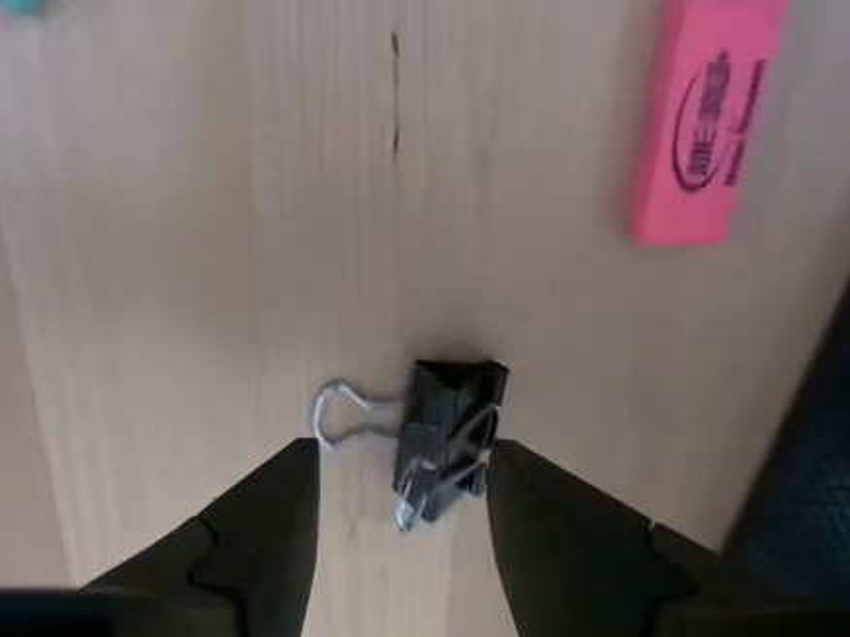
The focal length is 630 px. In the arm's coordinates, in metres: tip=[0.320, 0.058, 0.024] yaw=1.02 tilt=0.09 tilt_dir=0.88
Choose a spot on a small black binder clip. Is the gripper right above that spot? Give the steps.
Small black binder clip: pixel (458, 399)
Where the gripper would land: (379, 388)
Offset right in the image ≈ 0.016 m
Offset up in the image ≈ -0.001 m
Image right, in the arm's axes = (cos(yaw), sin(yaw)) = (cos(1.02), sin(1.02)) = (0.523, 0.852)
Image up, in the arm's axes = (-sin(yaw), cos(yaw)) = (-0.852, 0.523)
Move = offset right × image right + offset up × image up = 0.016 × (0.523, 0.852) + (-0.001) × (-0.852, 0.523) = (0.009, 0.013) m
Goal = tip + move = (0.320, 0.058) + (0.009, 0.013) = (0.329, 0.071) m
Length of the move = √(0.009² + 0.013²) = 0.016 m
Lined up (within 0.02 m)? 0.016 < 0.02, so yes
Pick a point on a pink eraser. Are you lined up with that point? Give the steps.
Pink eraser: pixel (712, 118)
Where the gripper would land: (379, 388)
Offset right in the image ≈ 0.064 m
Offset up in the image ≈ 0.056 m
Image right, in the arm's axes = (cos(yaw), sin(yaw)) = (cos(1.02), sin(1.02)) = (0.523, 0.852)
Image up, in the arm's axes = (-sin(yaw), cos(yaw)) = (-0.852, 0.523)
Move = offset right × image right + offset up × image up = 0.064 × (0.523, 0.852) + 0.056 × (-0.852, 0.523) = (-0.014, 0.084) m
Goal = tip + move = (0.320, 0.058) + (-0.014, 0.084) = (0.306, 0.142) m
Length of the move = √((-0.014)² + 0.084²) = 0.085 m
Lined up (within 0.02 m)? 0.085 ≥ 0.02, so no
